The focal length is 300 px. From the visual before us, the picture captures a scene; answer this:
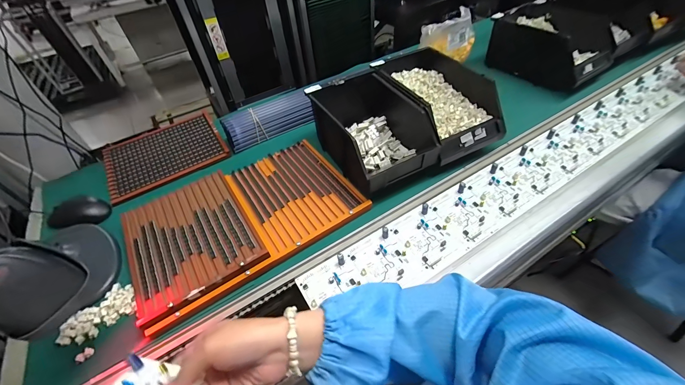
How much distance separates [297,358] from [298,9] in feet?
3.735

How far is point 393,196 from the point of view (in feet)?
1.740

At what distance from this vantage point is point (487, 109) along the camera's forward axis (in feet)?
1.913

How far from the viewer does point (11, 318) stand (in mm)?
267

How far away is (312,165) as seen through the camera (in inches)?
23.14

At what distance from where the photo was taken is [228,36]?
103.0 centimetres

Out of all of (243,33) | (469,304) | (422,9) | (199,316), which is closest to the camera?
(469,304)

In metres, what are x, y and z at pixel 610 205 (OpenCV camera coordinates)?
(0.803, 0.038, 0.884)

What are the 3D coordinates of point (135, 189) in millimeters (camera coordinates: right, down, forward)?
(-421, -6, 602)

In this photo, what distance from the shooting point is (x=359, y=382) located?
0.265 metres

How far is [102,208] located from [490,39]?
1009 mm

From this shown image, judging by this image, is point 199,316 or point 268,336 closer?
point 268,336

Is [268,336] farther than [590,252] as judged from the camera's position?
No

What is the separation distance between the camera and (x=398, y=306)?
0.309 m

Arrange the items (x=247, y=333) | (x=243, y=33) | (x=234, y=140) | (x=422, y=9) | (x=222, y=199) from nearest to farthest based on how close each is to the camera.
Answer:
(x=247, y=333) → (x=222, y=199) → (x=234, y=140) → (x=243, y=33) → (x=422, y=9)

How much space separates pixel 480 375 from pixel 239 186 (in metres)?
0.469

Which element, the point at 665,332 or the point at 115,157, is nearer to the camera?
the point at 115,157

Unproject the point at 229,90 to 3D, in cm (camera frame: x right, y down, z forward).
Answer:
(-42.6, -38.4, 111.2)

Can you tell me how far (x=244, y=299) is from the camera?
0.432 m

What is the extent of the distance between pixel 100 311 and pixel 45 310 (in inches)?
6.19

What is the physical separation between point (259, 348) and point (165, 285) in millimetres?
234

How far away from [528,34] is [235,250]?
0.931m

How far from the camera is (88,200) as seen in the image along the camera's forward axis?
0.585m
